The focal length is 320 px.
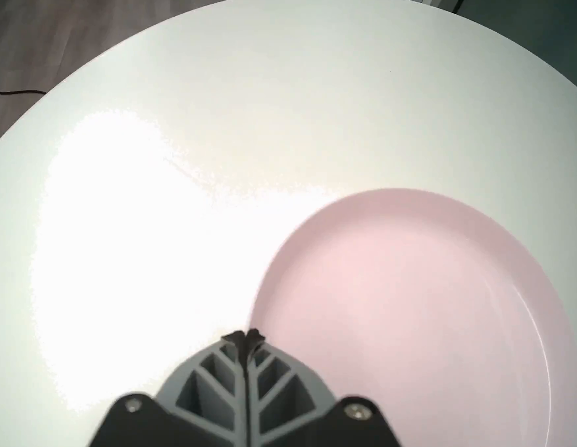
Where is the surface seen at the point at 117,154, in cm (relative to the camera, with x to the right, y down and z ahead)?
(-9.8, -4.2, 17.4)

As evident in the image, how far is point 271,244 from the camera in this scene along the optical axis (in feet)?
0.547

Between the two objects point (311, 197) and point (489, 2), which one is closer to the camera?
point (311, 197)

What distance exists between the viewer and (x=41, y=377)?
0.352ft

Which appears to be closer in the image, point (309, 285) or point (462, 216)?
point (309, 285)

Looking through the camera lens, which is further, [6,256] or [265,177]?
[265,177]

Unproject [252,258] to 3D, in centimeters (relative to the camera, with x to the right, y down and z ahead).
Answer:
(-1.7, 1.7, 16.0)

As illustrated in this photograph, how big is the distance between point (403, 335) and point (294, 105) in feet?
0.538

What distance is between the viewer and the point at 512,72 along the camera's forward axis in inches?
14.33

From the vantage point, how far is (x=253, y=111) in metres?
0.217

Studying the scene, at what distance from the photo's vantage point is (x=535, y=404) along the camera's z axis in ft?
0.490

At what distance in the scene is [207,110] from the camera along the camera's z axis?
0.681 feet

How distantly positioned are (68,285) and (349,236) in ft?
0.466

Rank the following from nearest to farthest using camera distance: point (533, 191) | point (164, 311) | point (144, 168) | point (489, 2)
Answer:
point (164, 311) → point (144, 168) → point (533, 191) → point (489, 2)

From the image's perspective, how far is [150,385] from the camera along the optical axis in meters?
0.118

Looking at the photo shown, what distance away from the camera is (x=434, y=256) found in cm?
18.1

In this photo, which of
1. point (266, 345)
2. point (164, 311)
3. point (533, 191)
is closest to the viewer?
point (266, 345)

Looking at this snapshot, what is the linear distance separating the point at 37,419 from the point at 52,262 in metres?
0.071

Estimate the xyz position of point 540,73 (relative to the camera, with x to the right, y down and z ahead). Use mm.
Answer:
(343, -204, 401)

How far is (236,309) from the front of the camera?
0.144 metres

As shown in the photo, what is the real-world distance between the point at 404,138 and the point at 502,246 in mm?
100

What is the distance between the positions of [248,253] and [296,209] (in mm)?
40

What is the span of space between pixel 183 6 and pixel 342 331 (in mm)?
2164
